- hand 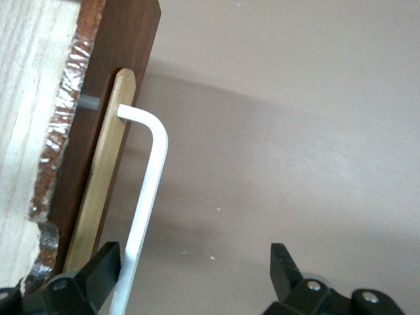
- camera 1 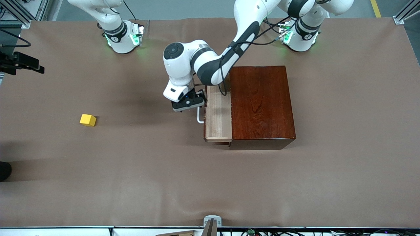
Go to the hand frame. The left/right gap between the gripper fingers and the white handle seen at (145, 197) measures 2.6 centimetres left.
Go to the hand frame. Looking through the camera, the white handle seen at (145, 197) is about 13.8 centimetres away.
